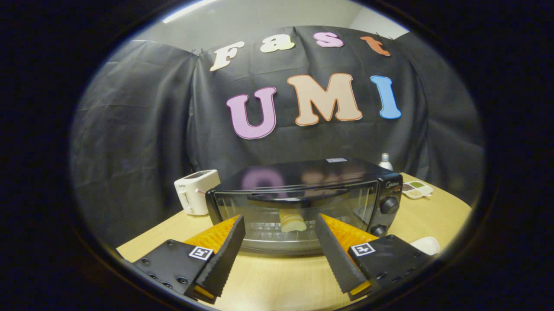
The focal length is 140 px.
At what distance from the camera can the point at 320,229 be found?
0.402 feet

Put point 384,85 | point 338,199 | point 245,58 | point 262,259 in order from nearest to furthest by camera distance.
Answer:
point 338,199
point 262,259
point 384,85
point 245,58

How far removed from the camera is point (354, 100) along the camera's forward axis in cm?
58.9

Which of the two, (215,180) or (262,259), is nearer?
(262,259)

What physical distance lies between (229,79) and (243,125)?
1.296ft

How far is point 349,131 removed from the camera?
0.632m

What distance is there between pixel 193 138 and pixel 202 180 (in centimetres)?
50.9

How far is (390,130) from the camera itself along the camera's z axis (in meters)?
0.581

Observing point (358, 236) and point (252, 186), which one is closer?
point (358, 236)

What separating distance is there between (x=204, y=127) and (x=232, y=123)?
21.4cm

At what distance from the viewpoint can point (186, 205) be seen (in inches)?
17.62

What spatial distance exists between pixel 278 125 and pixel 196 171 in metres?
0.682

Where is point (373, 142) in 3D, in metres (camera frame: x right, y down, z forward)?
(0.483, -0.113, 0.617)

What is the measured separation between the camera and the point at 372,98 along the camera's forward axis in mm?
564

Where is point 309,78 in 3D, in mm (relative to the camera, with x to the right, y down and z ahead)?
(151, -497, 609)

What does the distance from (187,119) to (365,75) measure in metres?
1.167

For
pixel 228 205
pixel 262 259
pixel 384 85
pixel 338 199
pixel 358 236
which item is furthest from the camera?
pixel 384 85

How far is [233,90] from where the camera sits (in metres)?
0.727

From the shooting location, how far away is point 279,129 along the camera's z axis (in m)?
0.710

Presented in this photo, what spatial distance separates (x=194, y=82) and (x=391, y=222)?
51.80 inches

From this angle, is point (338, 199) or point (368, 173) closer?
point (338, 199)

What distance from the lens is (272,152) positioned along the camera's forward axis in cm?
74.6

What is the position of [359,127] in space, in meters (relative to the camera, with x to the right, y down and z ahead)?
(0.394, -0.194, 0.618)
